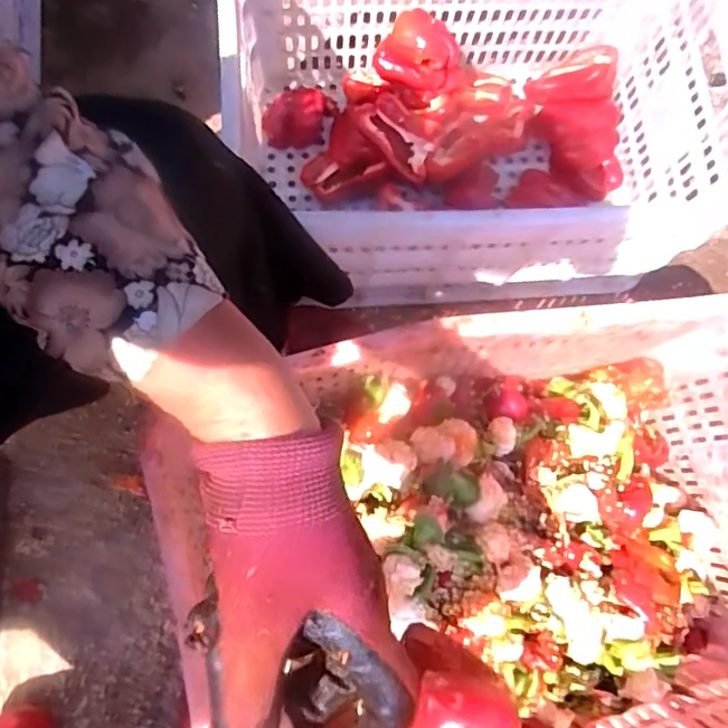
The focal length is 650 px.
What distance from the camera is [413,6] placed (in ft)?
2.614

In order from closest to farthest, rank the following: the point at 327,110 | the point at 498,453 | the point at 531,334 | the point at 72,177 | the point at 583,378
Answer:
1. the point at 72,177
2. the point at 531,334
3. the point at 498,453
4. the point at 583,378
5. the point at 327,110

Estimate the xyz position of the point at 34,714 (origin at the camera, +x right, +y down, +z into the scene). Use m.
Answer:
(-0.351, 0.369, 0.727)

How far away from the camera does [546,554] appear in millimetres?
577

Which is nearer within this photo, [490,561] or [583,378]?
[490,561]

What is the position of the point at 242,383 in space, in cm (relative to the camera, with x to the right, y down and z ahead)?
(-4.8, 0.6, 26.0)

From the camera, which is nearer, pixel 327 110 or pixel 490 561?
pixel 490 561

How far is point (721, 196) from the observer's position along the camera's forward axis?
659 mm

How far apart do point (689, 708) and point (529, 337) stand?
0.383m

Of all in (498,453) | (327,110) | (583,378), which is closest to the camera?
(498,453)

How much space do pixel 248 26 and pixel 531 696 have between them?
799 millimetres

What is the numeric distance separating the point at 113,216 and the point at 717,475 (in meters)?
0.617

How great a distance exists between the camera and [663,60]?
0.759m

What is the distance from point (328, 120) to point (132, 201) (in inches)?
25.72

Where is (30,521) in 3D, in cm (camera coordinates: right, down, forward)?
(-38.0, 17.6, 76.0)

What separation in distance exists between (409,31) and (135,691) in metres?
0.810

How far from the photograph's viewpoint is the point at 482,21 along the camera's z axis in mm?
827

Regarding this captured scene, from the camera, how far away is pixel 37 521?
0.760 m

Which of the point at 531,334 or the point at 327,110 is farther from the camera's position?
the point at 327,110

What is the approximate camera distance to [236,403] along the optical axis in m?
0.258

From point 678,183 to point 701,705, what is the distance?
0.544m

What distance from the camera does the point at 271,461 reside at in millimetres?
251

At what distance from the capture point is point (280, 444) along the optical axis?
0.253m
